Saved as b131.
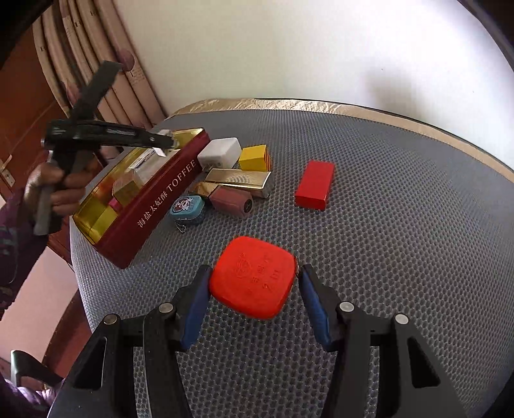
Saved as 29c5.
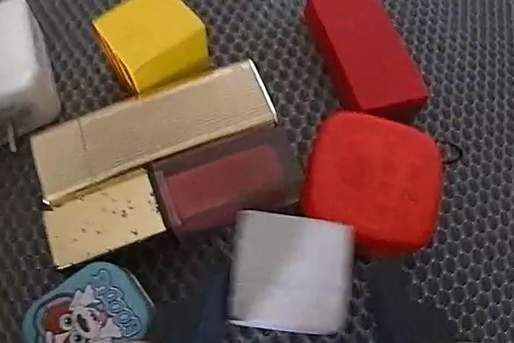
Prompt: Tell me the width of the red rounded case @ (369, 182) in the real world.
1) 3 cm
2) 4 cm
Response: 2)

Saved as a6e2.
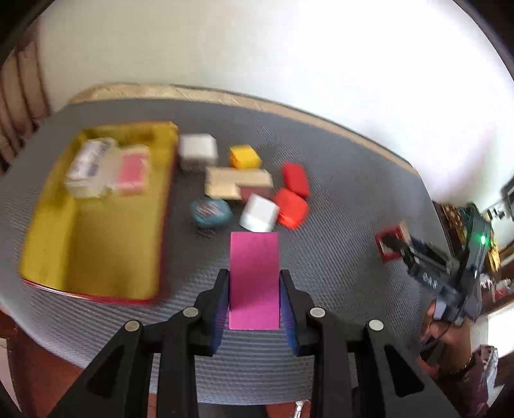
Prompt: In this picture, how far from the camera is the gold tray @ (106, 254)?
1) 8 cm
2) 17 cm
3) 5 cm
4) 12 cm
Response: 2)

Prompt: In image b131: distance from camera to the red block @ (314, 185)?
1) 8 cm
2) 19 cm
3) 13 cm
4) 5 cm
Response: 2)

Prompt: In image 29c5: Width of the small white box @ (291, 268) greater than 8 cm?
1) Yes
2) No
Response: 2)

